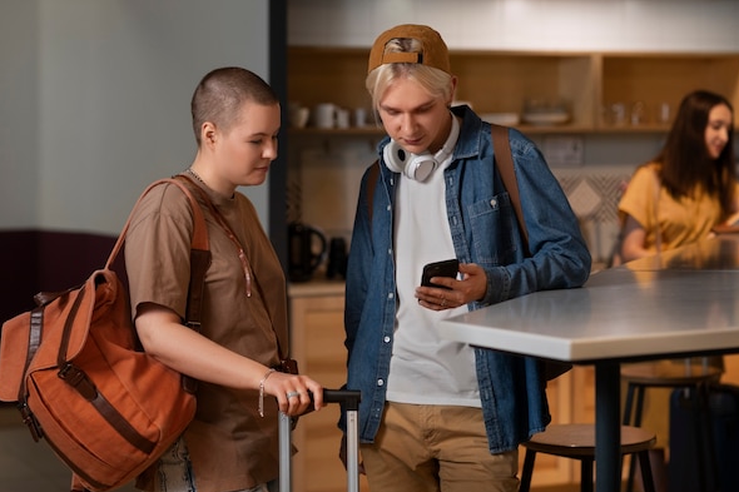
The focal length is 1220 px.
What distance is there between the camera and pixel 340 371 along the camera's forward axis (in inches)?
205

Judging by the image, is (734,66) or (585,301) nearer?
(585,301)

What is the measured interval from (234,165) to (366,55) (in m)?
3.88

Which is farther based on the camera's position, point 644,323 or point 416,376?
point 416,376

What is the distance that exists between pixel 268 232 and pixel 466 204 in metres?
2.70

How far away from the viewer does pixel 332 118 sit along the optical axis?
19.1 feet

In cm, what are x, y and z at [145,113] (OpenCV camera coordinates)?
(-105, -62, 569)

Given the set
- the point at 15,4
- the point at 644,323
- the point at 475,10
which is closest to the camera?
the point at 644,323

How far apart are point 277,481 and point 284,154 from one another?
2.87 meters

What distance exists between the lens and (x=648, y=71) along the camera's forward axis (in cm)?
649

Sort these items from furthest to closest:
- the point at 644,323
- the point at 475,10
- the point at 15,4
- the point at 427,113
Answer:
1. the point at 15,4
2. the point at 475,10
3. the point at 427,113
4. the point at 644,323

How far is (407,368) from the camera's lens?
7.82 ft

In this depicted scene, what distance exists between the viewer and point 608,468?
203 cm

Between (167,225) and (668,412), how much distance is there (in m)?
3.79

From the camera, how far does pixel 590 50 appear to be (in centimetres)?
621

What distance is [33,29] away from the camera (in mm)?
7318

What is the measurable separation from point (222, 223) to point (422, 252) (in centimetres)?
45

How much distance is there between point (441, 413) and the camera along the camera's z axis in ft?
7.67

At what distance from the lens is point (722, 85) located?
6473mm

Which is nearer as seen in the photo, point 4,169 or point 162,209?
point 162,209

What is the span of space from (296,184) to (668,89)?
2105 mm

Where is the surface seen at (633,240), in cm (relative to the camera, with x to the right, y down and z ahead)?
(105, -2, 486)

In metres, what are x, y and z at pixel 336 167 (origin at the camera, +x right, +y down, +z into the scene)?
(-0.16, -0.39, 6.04)
